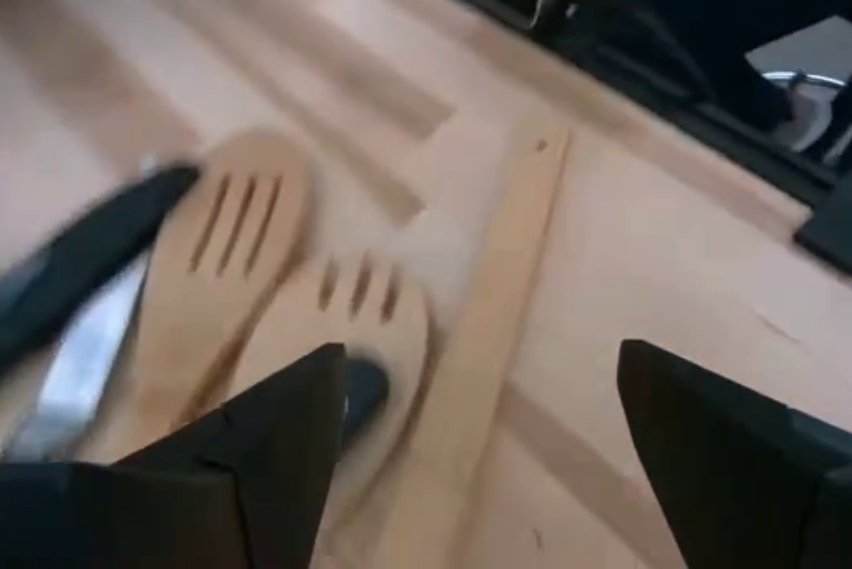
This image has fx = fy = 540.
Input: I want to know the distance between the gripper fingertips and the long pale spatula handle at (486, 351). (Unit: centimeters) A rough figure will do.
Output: approx. 8 cm
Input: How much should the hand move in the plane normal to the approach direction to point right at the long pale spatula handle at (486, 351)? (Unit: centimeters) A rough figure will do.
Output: right 1 cm / down 4 cm
